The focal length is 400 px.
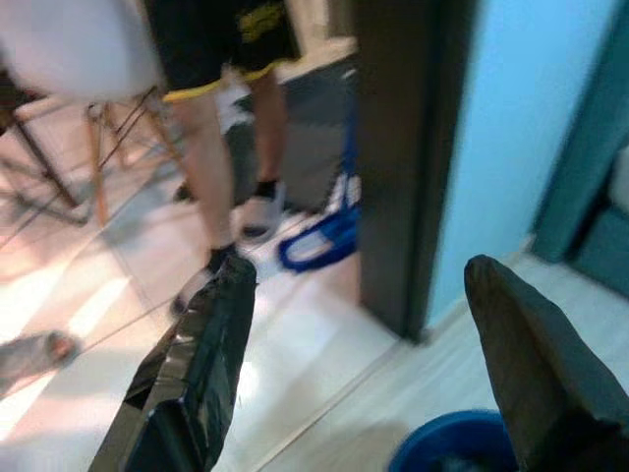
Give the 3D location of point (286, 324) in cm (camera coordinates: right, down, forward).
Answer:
(-8.1, 21.5, 97.2)

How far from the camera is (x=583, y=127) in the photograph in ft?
2.773

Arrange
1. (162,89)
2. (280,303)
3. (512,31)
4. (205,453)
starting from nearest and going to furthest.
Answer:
(205,453) → (512,31) → (162,89) → (280,303)

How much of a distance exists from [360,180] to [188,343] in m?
0.693

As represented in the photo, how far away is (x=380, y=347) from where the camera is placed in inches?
36.05

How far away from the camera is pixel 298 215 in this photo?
124.2 cm

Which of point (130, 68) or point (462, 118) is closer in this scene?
point (462, 118)

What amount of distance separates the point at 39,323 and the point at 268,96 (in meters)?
0.809

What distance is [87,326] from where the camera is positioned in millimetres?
1001

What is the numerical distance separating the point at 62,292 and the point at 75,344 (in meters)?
0.200

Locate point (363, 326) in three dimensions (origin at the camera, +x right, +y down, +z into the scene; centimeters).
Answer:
(10.1, 21.6, 95.6)

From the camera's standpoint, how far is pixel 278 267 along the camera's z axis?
1105mm

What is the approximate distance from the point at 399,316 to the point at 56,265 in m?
0.979

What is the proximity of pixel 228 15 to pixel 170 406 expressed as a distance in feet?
2.965

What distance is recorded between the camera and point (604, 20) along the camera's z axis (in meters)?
0.675

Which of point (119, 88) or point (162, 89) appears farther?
point (119, 88)

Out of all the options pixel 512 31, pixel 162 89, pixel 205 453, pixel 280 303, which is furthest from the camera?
pixel 280 303

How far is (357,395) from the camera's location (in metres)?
0.842

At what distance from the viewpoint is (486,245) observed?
2.797 feet

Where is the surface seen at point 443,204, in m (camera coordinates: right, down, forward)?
(0.192, -0.049, 0.632)

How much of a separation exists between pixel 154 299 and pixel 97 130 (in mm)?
534

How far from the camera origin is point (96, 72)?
970 millimetres
